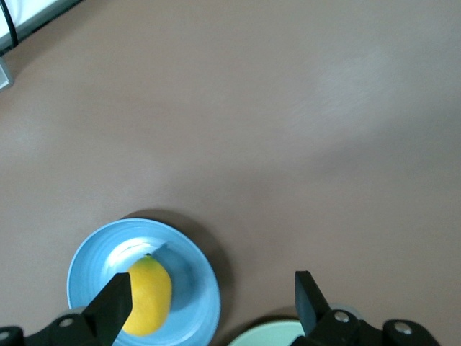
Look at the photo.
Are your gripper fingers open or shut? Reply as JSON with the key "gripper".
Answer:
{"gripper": "open"}
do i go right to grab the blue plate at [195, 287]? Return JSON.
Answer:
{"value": false}
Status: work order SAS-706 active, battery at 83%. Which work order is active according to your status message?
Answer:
The active work order is SAS-706.
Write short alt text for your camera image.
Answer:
A robot gripper reaches over a lemon on a blue plate, next to a pale green dish.
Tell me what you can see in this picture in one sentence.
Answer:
I see a yellow lemon on a blue plate, with a pale green dish partly in view beside it, on a plain brownish surface, and my two black gripper fingers at the bottom edge.
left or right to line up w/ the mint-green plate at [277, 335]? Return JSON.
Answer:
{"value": "right"}
